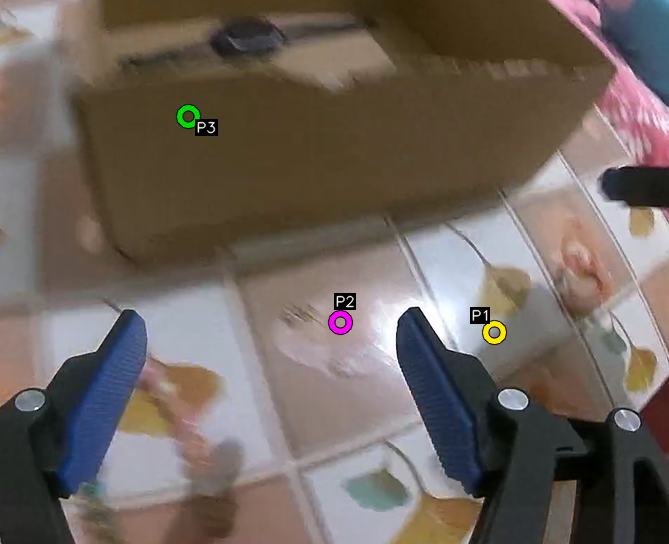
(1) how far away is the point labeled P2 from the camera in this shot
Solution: Depth: 21.3 centimeters.
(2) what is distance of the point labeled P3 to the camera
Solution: Somewhere near 12.3 centimeters.
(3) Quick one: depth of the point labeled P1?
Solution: About 23.5 centimeters.
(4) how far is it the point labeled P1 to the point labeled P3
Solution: Straight line: 19.7 centimeters.
